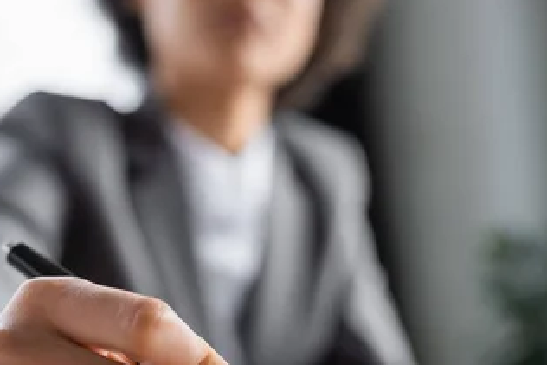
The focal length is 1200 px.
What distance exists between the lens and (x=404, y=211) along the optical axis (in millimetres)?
3186

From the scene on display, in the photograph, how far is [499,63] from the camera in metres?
3.26

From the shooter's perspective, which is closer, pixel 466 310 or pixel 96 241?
pixel 96 241

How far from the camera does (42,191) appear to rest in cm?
121

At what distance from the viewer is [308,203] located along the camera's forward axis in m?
1.66

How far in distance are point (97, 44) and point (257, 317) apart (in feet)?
2.74

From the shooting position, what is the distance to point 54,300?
52cm

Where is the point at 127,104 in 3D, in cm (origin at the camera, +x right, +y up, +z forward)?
(-18, 10, 150)

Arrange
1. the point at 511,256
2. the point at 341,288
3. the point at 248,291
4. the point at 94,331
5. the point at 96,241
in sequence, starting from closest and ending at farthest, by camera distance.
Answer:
1. the point at 94,331
2. the point at 96,241
3. the point at 248,291
4. the point at 341,288
5. the point at 511,256

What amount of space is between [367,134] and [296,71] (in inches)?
48.3

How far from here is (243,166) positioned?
1613mm

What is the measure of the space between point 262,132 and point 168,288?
0.59 m

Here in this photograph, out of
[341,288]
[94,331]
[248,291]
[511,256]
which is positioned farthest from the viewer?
[511,256]

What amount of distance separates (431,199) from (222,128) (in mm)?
1684

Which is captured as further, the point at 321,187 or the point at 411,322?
the point at 411,322

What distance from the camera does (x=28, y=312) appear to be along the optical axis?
1.74 feet

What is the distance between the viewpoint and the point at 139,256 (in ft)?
3.93

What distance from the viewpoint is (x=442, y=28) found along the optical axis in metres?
3.31

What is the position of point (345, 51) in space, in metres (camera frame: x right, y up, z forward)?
(0.13, 0.24, 2.17)

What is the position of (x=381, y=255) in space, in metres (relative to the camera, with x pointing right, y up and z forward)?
(0.28, -0.19, 3.15)

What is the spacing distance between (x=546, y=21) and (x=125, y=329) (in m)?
2.95

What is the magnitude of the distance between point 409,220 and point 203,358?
8.83 ft

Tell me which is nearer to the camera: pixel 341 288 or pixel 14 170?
pixel 14 170
